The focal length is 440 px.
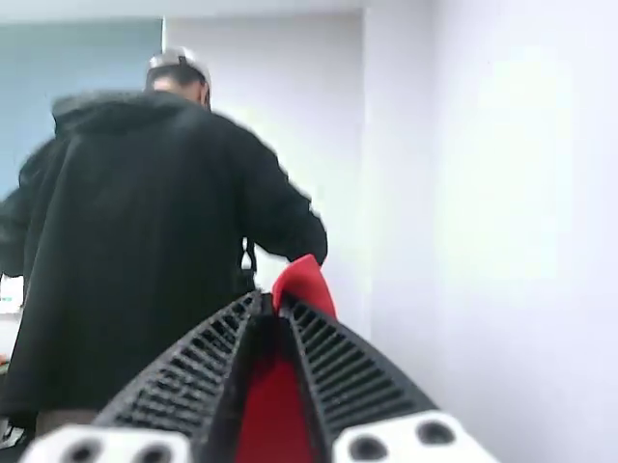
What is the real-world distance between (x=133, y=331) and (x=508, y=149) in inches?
28.11

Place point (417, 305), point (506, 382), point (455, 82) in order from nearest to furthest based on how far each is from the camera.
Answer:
point (506, 382)
point (455, 82)
point (417, 305)

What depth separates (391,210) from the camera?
3.938ft

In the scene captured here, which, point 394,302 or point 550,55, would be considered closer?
point 550,55

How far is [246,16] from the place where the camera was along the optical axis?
5.075ft

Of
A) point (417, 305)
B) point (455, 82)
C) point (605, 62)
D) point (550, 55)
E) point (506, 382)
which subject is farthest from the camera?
point (417, 305)

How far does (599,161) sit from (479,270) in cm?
40.0

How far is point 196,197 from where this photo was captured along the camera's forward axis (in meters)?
0.75

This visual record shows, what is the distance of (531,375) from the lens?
76.4 cm

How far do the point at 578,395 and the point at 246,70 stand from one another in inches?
52.71

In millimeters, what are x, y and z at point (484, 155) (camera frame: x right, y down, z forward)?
(364, -141, 885)

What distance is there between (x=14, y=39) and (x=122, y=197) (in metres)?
1.60

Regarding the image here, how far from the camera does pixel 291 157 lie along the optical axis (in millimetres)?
1500

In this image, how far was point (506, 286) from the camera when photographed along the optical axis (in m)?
0.83

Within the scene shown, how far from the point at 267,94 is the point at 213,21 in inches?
13.09

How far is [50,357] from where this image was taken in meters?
0.67

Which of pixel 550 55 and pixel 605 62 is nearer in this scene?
pixel 605 62

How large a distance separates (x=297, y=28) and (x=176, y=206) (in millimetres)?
1039

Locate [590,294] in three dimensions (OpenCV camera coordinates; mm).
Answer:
(395, 95, 605)

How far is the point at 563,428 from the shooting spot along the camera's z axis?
26.78 inches

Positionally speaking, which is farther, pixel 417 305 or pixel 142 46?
pixel 142 46

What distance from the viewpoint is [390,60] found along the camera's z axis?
118.3cm

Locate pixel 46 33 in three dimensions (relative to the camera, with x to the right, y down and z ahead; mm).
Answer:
(-1043, -785, 1786)
